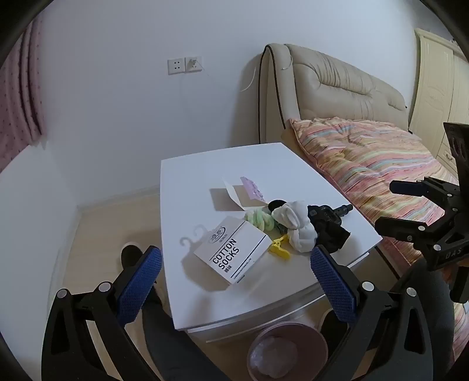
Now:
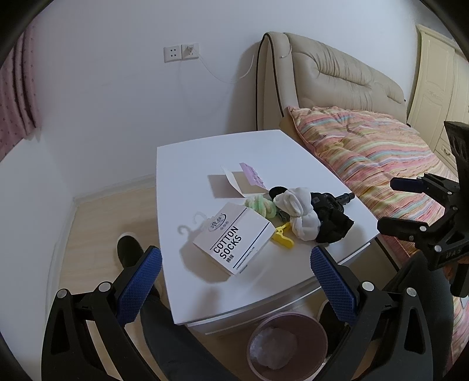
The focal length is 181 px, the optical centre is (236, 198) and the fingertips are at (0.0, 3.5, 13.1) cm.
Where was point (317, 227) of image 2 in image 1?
[313, 239]
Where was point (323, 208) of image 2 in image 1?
[320, 220]
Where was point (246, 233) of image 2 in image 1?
[243, 245]
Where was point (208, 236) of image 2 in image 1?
[208, 247]
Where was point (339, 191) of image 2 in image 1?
[338, 203]
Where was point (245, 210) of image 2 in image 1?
[243, 224]
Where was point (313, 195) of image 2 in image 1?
[310, 208]
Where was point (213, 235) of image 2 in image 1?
[212, 246]
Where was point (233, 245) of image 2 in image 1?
[231, 256]
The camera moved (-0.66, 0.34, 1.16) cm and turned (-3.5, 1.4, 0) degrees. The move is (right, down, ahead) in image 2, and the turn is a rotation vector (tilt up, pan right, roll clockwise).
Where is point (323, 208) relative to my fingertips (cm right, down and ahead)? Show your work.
Match in image 1: (320, 220)
Lens distortion: small
Without the rotation = (320, 220) rotated by (3.5, -1.4, 0) degrees = (314, 209)
Shift in x = 314 - 323 = -9 px, too small to triangulate
Depth by eye ≈ 23.0 cm
Right of the camera ≈ 12.1 cm
Down from the camera ≈ 1.4 cm
From the fingertips = (right, down, depth) - fingertips = (12.1, 1.4, 23.0) - (0.0, 3.5, 13.1) = (12.1, -2.1, 9.9) cm
Would closing now pinch that exact spot? no
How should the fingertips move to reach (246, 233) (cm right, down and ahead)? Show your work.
Match in image 1: (243, 245)
Lens distortion: small
Without the rotation = (243, 245) rotated by (3.5, -1.4, 0) degrees = (239, 233)
Shift in x = 239 - 246 = -7 px, too small to triangulate
Depth by eye ≈ 17.5 cm
Right of the camera = (x - centre x) · depth / focal length = (246 - 236) · 17.5 / 181 = 1.0 cm
Down from the camera = (y - centre y) · depth / focal length = (233 - 198) · 17.5 / 181 = 3.4 cm
From the fingertips = (right, down, depth) - fingertips = (1.0, 3.4, 17.5) - (0.0, 3.5, 13.1) = (1.0, -0.1, 4.4) cm
Would closing now pinch that exact spot? no
